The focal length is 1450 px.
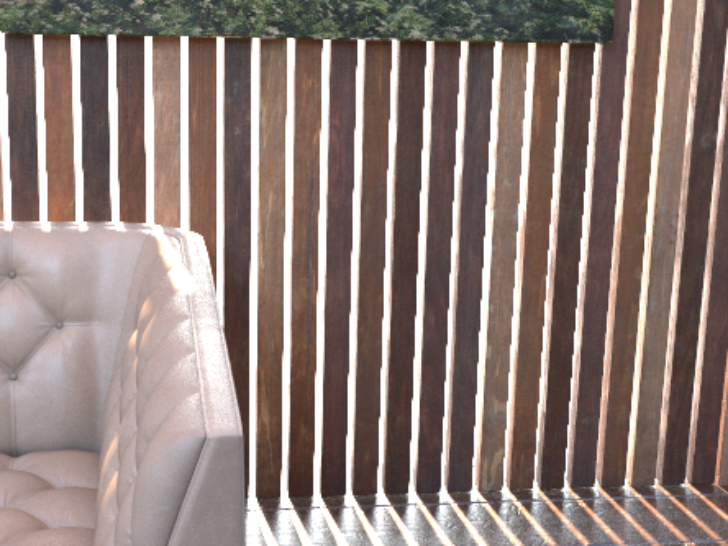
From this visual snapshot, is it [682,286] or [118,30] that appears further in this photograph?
[682,286]

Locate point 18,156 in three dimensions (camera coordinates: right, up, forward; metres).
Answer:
(-0.93, 0.31, 3.92)

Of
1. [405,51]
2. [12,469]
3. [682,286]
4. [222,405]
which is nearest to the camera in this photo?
[222,405]

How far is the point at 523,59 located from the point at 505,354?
2.83ft

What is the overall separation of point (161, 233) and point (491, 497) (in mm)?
1303

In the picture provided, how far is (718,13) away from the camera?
4114 millimetres

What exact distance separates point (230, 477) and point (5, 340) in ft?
5.10

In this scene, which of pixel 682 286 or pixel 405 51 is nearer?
pixel 405 51

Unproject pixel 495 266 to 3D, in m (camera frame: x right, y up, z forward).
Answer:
(0.38, 0.02, 4.20)

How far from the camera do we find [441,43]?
13.2ft

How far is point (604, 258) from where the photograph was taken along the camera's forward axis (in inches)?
167

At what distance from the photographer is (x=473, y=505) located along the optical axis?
426 cm

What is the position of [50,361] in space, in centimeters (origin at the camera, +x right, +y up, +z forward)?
(-82, -23, 376)

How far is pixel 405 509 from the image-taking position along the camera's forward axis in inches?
166

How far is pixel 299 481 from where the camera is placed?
427 cm

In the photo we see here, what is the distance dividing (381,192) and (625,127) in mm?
737

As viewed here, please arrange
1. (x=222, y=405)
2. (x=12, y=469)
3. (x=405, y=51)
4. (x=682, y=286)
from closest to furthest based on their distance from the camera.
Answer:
(x=222, y=405)
(x=12, y=469)
(x=405, y=51)
(x=682, y=286)

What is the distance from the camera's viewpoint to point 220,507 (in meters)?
2.38

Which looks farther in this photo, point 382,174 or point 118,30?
point 382,174

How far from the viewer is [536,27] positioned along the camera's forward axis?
3976 mm

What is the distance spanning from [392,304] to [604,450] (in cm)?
82

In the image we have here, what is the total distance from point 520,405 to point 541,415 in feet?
0.32

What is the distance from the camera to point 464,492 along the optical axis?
4.36 metres
